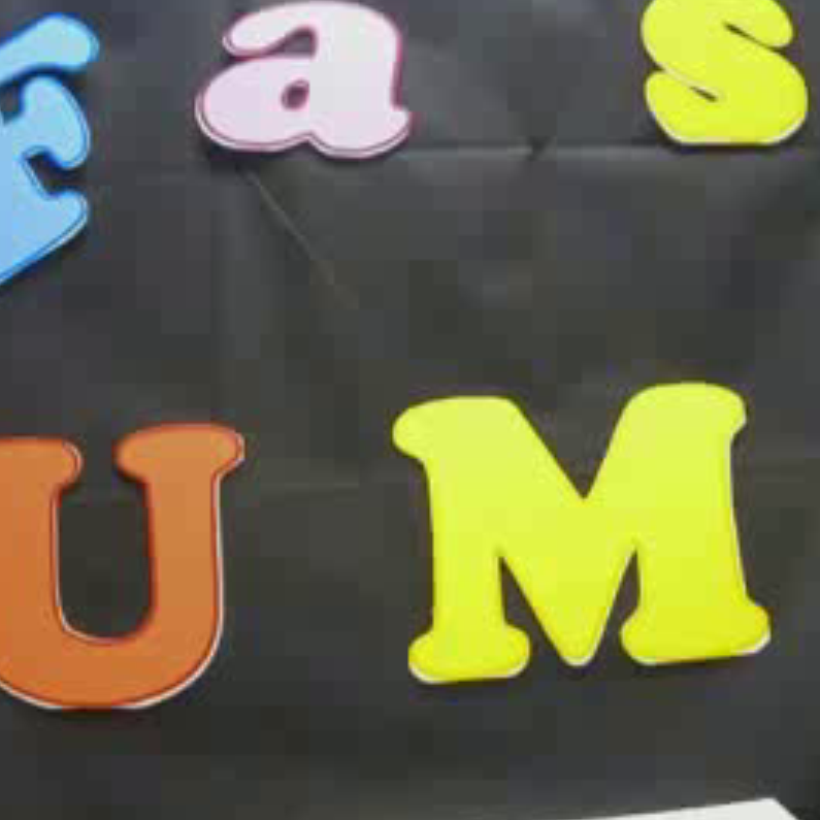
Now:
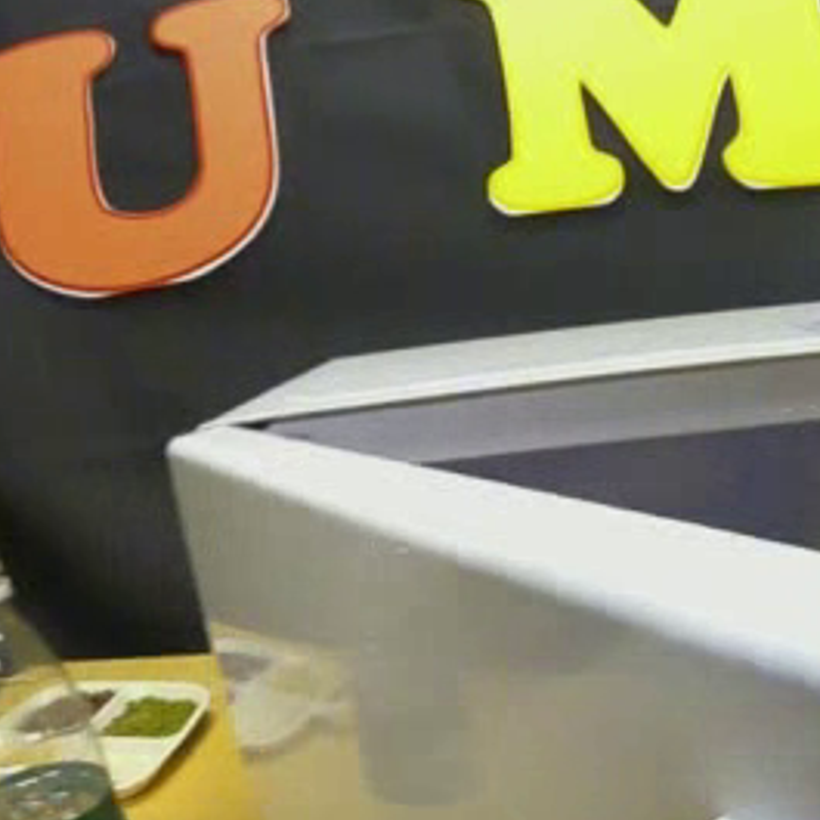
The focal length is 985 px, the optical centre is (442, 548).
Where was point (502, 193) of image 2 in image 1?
[421, 661]
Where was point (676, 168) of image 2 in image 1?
[577, 643]
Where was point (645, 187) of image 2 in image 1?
[547, 660]
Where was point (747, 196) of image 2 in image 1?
[638, 670]
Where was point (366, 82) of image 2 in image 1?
[308, 528]
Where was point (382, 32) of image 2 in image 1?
[326, 484]
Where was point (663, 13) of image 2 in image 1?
[582, 482]
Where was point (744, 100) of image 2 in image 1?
[646, 574]
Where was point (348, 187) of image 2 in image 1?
[285, 634]
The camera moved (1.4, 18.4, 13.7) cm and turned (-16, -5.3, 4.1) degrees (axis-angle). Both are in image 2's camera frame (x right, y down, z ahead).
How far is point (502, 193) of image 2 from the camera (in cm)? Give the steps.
Match in image 1: (421, 661)
Lens distortion: too large to triangulate
Estimated depth ~ 76.7 cm
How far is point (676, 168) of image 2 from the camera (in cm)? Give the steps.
Match in image 1: (577, 643)
Lens distortion: too large to triangulate
Estimated depth ~ 75.4 cm
